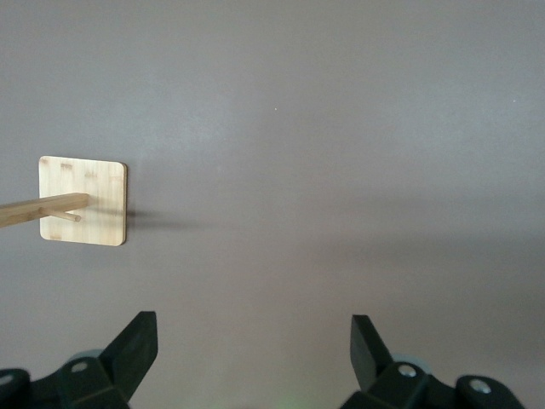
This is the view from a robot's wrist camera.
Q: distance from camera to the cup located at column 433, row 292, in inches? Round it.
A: not found
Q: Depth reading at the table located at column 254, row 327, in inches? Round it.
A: 26
